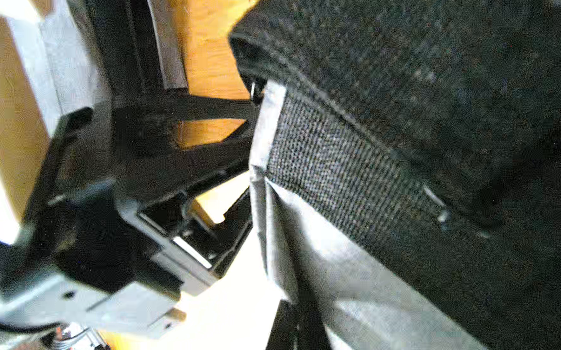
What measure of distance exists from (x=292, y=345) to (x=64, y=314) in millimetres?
76

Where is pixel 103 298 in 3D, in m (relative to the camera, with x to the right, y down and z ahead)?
(-0.062, 0.040, 0.076)

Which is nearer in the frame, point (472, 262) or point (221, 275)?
point (472, 262)

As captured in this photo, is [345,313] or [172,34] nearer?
[345,313]

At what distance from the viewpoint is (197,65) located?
0.177 meters

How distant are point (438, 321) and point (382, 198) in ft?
0.160

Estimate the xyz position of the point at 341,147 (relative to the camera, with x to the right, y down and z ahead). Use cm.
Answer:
(1.9, -0.8, 6.6)

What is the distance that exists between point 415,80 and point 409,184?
26mm

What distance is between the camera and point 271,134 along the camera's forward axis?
7.5cm

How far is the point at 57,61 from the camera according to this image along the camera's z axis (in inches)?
6.95

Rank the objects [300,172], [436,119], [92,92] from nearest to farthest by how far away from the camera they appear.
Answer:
[436,119] → [300,172] → [92,92]

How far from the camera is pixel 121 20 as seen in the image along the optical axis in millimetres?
164

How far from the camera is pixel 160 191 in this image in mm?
85

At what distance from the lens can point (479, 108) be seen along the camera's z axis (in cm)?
5.0

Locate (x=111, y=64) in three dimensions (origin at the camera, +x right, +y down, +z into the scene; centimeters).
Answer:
(-12.7, -7.7, 16.6)

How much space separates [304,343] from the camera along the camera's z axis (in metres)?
0.063

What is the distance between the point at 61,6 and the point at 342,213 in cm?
23.0

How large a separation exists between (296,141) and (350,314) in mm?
68

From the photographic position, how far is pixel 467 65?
0.161ft

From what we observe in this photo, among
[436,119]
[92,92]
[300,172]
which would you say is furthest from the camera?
[92,92]

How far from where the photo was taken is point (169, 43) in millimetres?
178

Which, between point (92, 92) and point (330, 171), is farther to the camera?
point (92, 92)

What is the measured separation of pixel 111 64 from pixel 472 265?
236 millimetres
